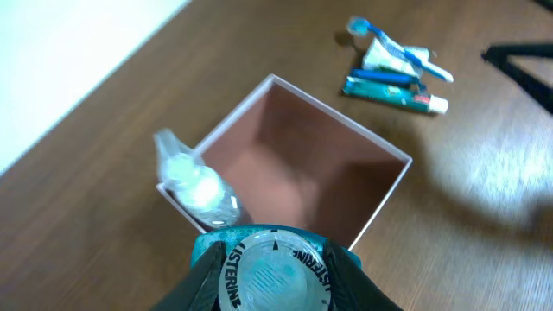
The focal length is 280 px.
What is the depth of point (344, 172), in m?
0.379
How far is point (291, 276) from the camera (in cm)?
7.9
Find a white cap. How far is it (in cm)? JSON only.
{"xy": [438, 104], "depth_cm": 39.6}
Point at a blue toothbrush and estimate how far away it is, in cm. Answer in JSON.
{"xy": [359, 27], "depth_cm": 46.2}
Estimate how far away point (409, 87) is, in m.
0.422
